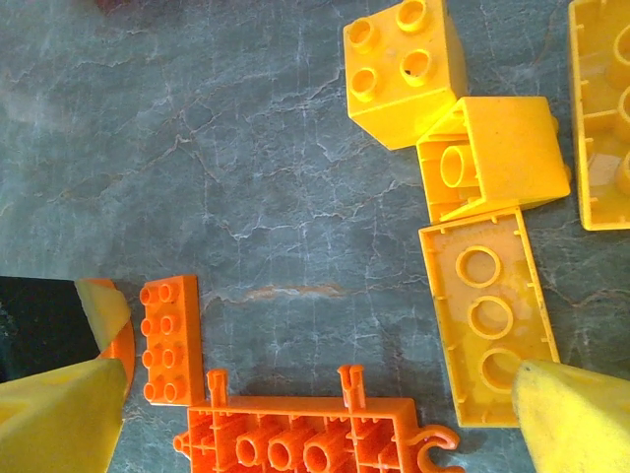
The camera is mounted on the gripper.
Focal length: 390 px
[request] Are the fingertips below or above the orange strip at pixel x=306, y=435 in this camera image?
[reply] above
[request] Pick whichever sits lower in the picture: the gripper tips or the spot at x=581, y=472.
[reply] the spot at x=581, y=472
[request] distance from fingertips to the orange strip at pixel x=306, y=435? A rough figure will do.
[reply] 7 centimetres
